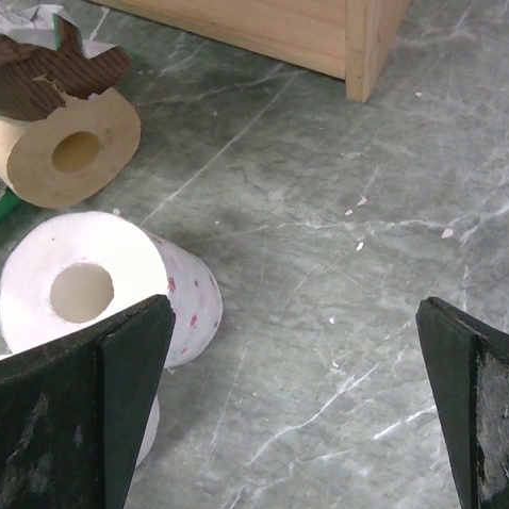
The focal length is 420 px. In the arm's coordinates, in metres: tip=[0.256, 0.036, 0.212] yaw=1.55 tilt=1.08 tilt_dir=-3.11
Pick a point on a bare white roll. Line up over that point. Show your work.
Bare white roll: at (83, 266)
Where the gripper would land: (331, 321)
Offset right in the image: about -0.148 m
Offset up in the image: about 0.028 m
Image right, in the arm's axes = (cos(yaw), sin(yaw)) = (cos(1.55), sin(1.55)) = (0.021, 1.000)
Image up, in the arm's axes = (-sin(yaw), cos(yaw)) = (-1.000, 0.021)
Move = offset right * image right + offset up * image up = -0.148 * (0.021, 1.000) + 0.028 * (-1.000, 0.021) = (-0.031, -0.147) m
Goal = tip + move = (0.256, 0.036) + (-0.031, -0.147) = (0.225, -0.111) m
Distance to move = sqrt((-0.031)^2 + (-0.147)^2) = 0.150 m
Already lined up (within 0.02 m)? 0.150 >= 0.02, so no
